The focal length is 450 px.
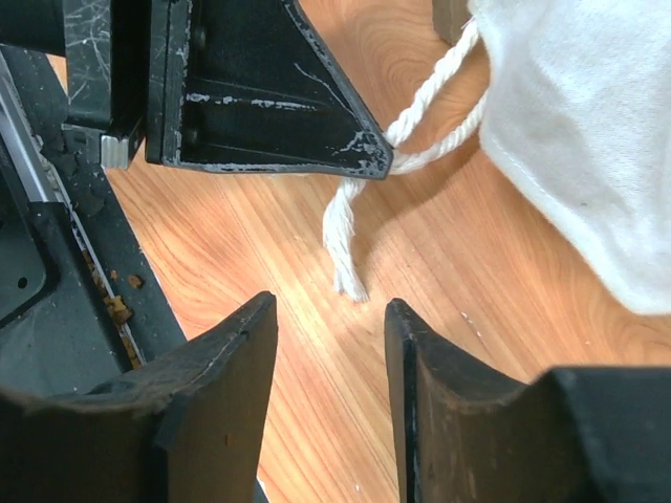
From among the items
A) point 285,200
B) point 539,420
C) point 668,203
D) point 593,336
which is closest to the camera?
point 539,420

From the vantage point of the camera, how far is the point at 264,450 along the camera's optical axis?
0.670ft

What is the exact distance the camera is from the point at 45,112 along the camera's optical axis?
302mm

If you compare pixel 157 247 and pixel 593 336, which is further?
pixel 157 247

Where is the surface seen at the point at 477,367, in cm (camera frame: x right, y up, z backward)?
(2.7, -2.2, -8.5)

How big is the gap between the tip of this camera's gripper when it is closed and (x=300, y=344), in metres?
0.07

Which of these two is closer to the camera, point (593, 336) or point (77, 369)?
point (593, 336)

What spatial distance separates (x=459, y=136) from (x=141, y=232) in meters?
0.17

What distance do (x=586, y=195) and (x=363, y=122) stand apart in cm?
7.7

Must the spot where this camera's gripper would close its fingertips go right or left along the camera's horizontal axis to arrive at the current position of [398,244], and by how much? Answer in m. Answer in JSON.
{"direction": "right", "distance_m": 0.031}

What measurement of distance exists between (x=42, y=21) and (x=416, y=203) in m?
0.15

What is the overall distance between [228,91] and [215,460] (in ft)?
0.35

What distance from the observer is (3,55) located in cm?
31.8

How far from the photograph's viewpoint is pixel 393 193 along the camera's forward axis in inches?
8.38

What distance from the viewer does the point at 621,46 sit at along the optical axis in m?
0.10

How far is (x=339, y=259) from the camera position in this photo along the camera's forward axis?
0.647 ft

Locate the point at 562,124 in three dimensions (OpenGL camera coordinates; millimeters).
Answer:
(62, 35, -121)

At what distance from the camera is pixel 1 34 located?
12.1 centimetres

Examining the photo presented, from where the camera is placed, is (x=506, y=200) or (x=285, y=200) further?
(x=285, y=200)

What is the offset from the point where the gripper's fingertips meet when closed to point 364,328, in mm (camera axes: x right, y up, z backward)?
(15, -18, -54)

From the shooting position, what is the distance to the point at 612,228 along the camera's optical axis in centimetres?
12.4

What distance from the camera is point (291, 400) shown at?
206mm

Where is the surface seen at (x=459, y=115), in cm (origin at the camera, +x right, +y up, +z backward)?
(5.9, 6.5, -21.2)

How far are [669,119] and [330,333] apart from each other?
0.490 ft

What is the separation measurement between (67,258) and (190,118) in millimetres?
158

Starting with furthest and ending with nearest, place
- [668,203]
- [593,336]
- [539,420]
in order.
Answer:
[593,336] > [668,203] > [539,420]

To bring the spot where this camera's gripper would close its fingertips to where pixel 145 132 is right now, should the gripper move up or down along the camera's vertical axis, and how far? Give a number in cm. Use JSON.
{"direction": "up", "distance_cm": 5.2}
